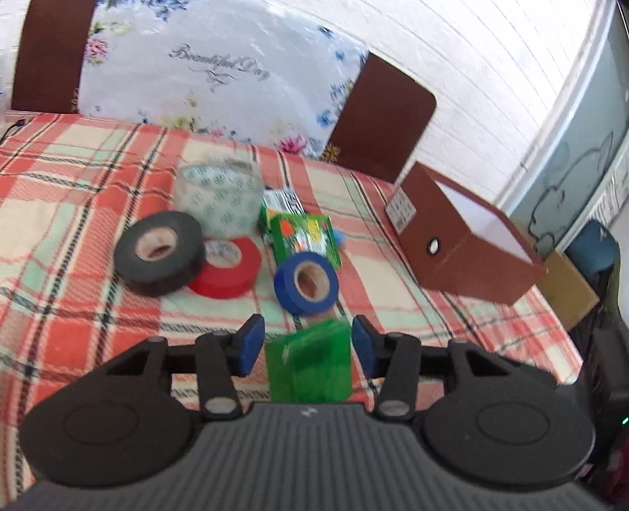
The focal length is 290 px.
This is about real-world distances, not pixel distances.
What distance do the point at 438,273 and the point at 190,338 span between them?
0.297 metres

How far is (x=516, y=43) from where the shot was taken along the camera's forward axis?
44.5cm

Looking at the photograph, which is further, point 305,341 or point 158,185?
point 158,185

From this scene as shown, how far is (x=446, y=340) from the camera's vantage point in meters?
0.300

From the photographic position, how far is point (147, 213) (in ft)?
0.828

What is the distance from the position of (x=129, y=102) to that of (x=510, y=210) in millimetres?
1101

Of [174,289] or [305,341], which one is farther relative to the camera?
[174,289]

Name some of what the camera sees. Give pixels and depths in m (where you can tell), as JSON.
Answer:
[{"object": "blue tape roll", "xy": [307, 283], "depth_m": 0.255}, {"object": "red roll", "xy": [228, 267], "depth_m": 0.230}, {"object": "black roll", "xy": [159, 251], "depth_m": 0.201}, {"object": "green box", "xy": [309, 362]}, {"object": "green packet", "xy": [303, 236], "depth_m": 0.281}, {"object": "clear printed roll", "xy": [218, 200]}]

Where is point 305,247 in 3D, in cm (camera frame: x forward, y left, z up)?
(27.7, 0.1, 0.6)

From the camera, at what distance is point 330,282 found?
0.254 meters

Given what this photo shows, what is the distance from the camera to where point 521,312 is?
1.520ft

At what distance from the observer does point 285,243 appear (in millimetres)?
266

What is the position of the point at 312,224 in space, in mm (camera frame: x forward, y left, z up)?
(292, -6, 29)

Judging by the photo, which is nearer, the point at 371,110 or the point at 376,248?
the point at 376,248

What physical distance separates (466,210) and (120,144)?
1.938 ft

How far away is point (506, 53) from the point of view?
46.7 cm

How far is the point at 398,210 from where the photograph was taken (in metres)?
0.442

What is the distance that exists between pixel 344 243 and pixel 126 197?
0.255 m
